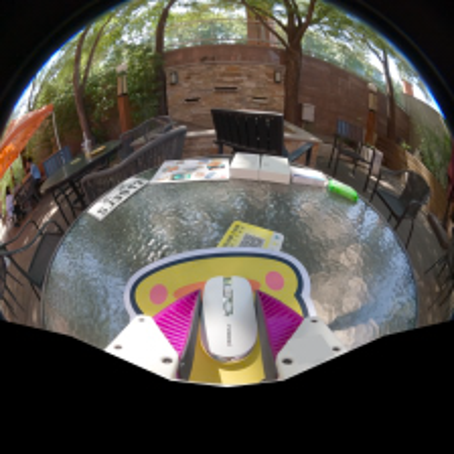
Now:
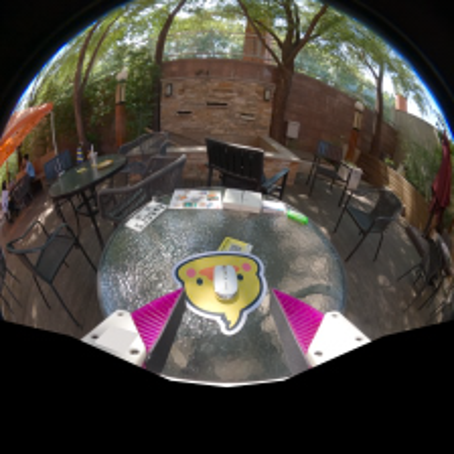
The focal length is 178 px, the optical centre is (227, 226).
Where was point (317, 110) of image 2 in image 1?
[330, 92]
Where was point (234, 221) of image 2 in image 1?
[248, 196]
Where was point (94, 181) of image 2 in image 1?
[82, 168]
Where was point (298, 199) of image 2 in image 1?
hidden
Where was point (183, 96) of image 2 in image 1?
[189, 83]
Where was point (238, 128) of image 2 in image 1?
hidden
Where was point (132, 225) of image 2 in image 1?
[95, 211]
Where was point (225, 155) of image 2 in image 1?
[236, 125]
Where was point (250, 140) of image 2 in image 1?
hidden
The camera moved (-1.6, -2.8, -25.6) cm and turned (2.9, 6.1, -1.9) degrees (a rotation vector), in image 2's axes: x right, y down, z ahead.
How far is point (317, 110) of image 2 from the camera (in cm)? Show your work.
Match in image 1: (330, 92)
Lens distortion: too large to triangulate
Depth by eye ≈ 356.0 cm
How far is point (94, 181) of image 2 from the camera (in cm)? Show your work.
Match in image 1: (82, 168)
Lens distortion: too large to triangulate
Depth by eye ≈ 87.5 cm
